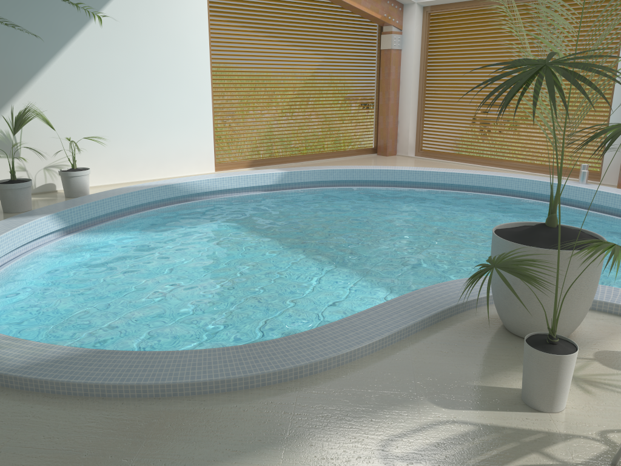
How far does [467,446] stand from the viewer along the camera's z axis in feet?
7.88

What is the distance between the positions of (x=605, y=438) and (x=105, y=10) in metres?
7.93

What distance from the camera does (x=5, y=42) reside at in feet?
23.1

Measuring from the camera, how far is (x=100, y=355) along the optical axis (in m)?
3.03

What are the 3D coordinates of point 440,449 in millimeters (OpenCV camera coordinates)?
(577, 959, 2386)

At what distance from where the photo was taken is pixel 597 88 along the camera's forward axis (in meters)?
1.99

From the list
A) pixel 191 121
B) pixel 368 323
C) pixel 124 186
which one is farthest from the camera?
pixel 191 121

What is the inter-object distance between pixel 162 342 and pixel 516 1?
860 cm

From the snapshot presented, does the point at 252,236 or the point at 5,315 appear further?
the point at 252,236

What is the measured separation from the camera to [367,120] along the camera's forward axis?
16.5 metres

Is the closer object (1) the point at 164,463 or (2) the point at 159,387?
(1) the point at 164,463

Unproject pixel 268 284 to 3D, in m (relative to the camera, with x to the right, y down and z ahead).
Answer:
(-0.39, 0.48, 5.01)

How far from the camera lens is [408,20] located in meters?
10.9

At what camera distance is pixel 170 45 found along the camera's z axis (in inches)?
331

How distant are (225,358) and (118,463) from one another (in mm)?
837

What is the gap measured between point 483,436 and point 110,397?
1848 millimetres

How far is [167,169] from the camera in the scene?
28.9 ft

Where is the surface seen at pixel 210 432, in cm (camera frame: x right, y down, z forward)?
(-46, 93, 249)

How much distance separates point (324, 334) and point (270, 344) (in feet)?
1.14

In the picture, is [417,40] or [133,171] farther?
[417,40]

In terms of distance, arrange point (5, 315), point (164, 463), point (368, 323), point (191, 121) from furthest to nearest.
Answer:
1. point (191, 121)
2. point (5, 315)
3. point (368, 323)
4. point (164, 463)

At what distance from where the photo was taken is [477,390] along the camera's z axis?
2.84 metres

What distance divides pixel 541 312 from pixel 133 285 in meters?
3.49
